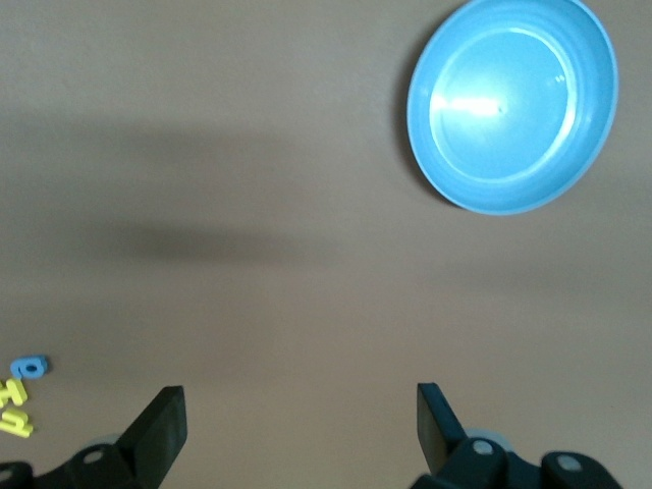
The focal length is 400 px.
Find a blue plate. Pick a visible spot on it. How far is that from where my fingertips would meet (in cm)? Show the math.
Where the fingertips would meet: at (302, 389), depth: about 16.4 cm
Blue plate: at (512, 99), depth: about 37.3 cm
Forward = object depth - fingertip depth = 37.3 - 16.4 = 20.9 cm
Right of the fingertips: about 18.7 cm
Down from the fingertips: about -20.0 cm
Distance = sqrt(forward^2 + right^2 + down^2) = sqrt(20.9^2 + 18.7^2 + (-20.0)^2) = 34.4 cm
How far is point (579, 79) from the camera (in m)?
0.369
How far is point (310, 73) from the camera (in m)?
0.357
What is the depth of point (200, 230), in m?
0.393
